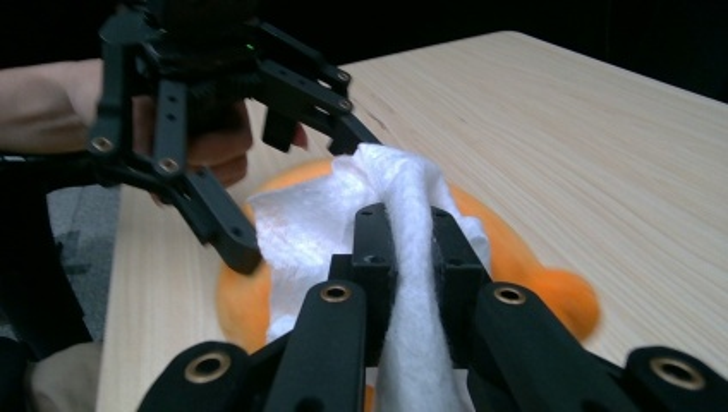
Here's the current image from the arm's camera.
Quick check: how far is point (370, 241) from point (160, 72)? Use inches. Tell me briefly. Answer: The distance separating point (370, 241) and point (160, 72) is roughly 5.3 inches.
Quick check: how far is point (696, 218) from point (76, 241)? Use inches. Tell me briefly. Answer: The distance separating point (696, 218) and point (76, 241) is roughly 61.9 inches.
Quick check: how far is point (627, 199) from point (254, 124)? Use inches. Tell me briefly. Answer: The distance separating point (627, 199) and point (254, 124) is roughly 14.3 inches.
What is the depth value of point (696, 218)? Use inches. Answer in a sentence. Answer: Relative to the camera, point (696, 218) sits at a depth of 10.6 inches.
Measured from the camera, is point (471, 98) farther than point (627, 199)? Reply YES or NO. Answer: YES
Along the viewing direction, how far away is point (370, 241)? Use inches. Answer in a sentence. Answer: From the look of it, point (370, 241) is 3.2 inches from the camera.
Give the depth of point (160, 72) relative to the camera. Use inches. Answer in a sentence. Answer: Relative to the camera, point (160, 72) sits at a depth of 6.3 inches.
Could you figure out which of point (254, 124) and point (76, 241) is farther away? Tell me briefly. Answer: For point (254, 124) versus point (76, 241), the deeper object is point (76, 241).
